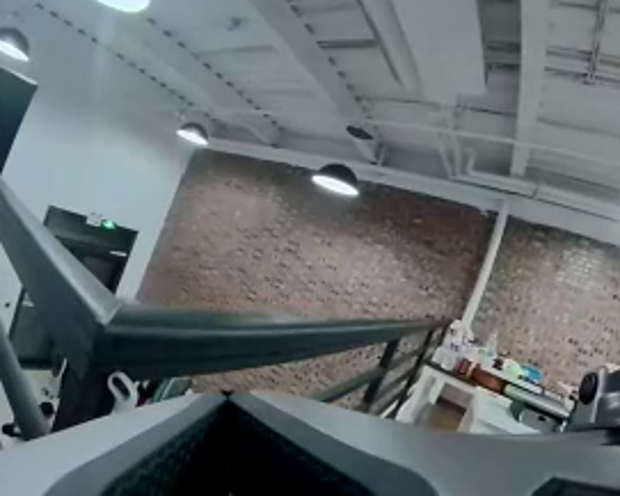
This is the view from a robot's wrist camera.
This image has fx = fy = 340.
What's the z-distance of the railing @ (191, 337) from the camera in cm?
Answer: The camera is 38cm from the railing @ (191, 337).
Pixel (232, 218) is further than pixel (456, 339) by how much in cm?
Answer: It's 408cm farther away.
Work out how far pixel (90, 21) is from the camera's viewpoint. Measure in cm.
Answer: It's about 369cm away.
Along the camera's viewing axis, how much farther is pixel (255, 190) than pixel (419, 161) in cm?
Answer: Depth difference is 114cm.
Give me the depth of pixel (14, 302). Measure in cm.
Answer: Depth: 477cm.
